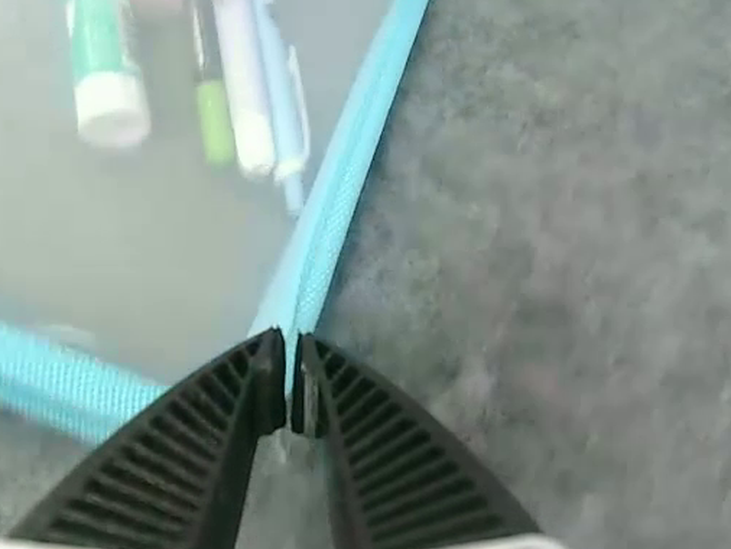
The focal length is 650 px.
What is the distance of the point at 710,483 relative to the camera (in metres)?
0.204

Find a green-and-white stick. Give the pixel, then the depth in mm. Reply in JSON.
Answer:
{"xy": [103, 31], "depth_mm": 201}

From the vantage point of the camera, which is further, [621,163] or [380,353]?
[621,163]

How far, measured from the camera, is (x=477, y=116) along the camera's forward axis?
0.232 metres

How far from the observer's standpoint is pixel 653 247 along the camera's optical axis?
0.752 feet

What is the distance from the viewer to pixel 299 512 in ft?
0.560

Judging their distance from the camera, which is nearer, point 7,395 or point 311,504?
point 7,395

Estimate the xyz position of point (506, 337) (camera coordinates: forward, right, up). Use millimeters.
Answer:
(204, 43, -19)

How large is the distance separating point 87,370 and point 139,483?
5.8 cm

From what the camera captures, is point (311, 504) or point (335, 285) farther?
point (335, 285)

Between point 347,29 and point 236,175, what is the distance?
7.3 cm

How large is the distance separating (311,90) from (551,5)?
115mm

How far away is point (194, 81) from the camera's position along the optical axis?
198 millimetres

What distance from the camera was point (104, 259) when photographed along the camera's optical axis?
7.13 inches

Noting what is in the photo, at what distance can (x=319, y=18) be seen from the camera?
22.4cm

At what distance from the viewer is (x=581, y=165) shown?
234 mm

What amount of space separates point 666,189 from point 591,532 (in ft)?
0.397

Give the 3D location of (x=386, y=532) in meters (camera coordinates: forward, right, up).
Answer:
(0.086, 0.003, -0.033)
